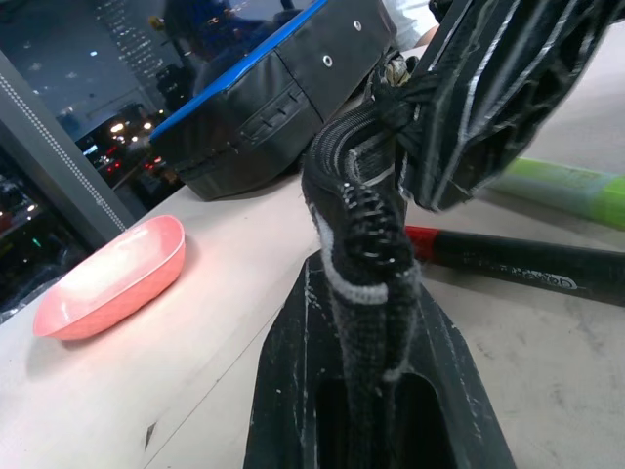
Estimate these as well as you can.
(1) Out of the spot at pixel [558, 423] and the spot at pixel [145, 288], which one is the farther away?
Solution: The spot at pixel [145, 288].
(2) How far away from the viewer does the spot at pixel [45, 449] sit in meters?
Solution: About 0.241 m.
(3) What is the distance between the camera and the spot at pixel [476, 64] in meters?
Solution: About 0.073 m.
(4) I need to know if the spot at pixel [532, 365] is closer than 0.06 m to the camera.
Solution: No.
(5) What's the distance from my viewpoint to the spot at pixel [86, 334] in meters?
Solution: About 0.326 m.
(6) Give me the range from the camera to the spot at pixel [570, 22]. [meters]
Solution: About 0.071 m.
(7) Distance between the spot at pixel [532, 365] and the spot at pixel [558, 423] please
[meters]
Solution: About 0.023 m.
